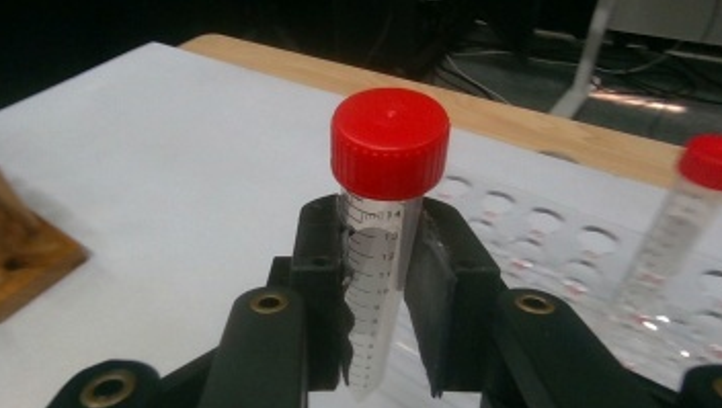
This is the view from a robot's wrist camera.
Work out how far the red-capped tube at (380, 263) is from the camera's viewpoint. 0.081 m.
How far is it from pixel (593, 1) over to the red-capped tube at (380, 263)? 2.226 m.
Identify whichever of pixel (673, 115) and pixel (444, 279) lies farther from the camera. Pixel (673, 115).
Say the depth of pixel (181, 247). 0.315 m.
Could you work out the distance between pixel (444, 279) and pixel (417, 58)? 1.791 m.
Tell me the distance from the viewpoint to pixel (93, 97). 0.501 m.
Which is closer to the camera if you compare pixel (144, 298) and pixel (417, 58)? Pixel (144, 298).
